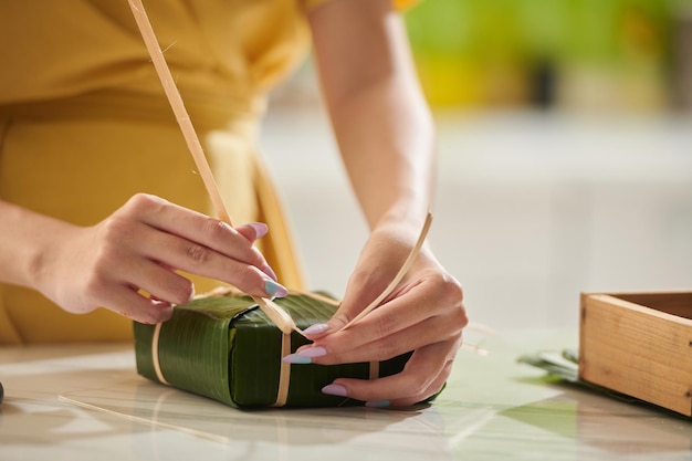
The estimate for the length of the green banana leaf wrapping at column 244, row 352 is 180 millimeters.
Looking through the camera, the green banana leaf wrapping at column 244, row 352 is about 1035 millimeters away.
